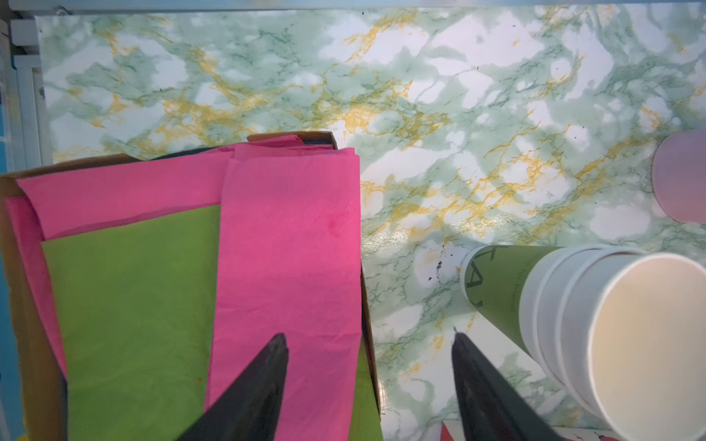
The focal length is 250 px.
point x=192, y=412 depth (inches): 6.4
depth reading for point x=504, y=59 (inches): 10.9
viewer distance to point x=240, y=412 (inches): 2.5
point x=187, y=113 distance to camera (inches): 8.8
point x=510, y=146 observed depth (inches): 10.8
